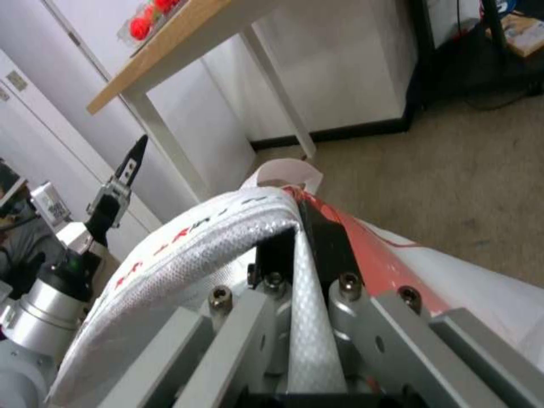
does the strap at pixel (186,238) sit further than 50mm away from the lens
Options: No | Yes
Yes
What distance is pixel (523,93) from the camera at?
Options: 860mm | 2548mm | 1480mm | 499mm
860mm
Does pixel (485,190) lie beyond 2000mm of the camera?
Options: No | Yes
No
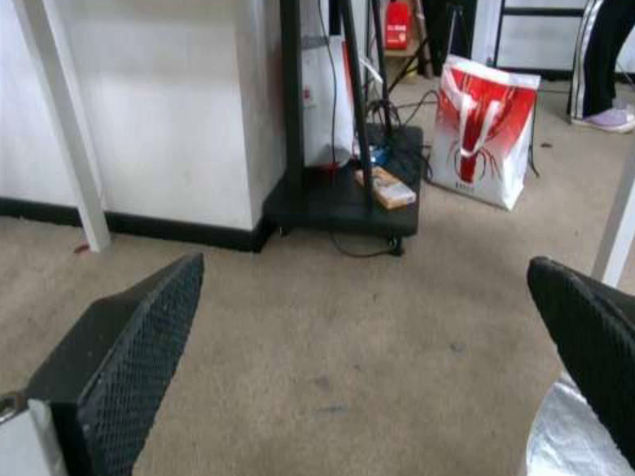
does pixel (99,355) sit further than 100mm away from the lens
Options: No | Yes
No
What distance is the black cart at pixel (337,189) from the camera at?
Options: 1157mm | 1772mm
1157mm
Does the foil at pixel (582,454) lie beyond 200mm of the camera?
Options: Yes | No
Yes
